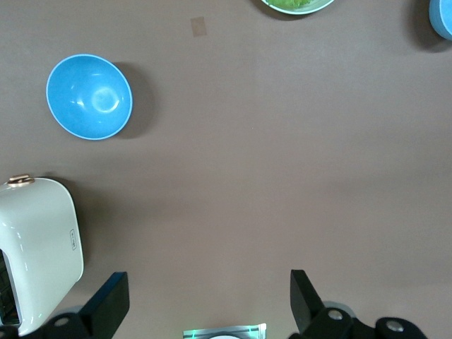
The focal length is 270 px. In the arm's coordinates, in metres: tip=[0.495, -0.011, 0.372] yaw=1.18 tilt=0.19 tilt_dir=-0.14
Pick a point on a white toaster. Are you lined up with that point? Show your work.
White toaster: at (35, 247)
Where the gripper would land: (213, 152)
Gap right in the picture ≈ -0.281 m
Gap up in the picture ≈ -0.115 m
Picture right, in the arm's axes = (cos(yaw), sin(yaw)) = (cos(1.18), sin(1.18)) = (0.381, 0.925)
Picture up, in the arm's axes = (-sin(yaw), cos(yaw)) = (-0.925, 0.381)
Move = gap right × picture right + gap up × picture up = -0.281 × (0.381, 0.925) + (-0.115) × (-0.925, 0.381) = (-0.001, -0.304) m
Goal = tip + move = (0.495, -0.011) + (-0.001, -0.304) = (0.494, -0.315) m
Distance to move = √((-0.001)² + (-0.304)²) = 0.304 m
Lined up (within 0.02 m)? 0.304 ≥ 0.02, so no
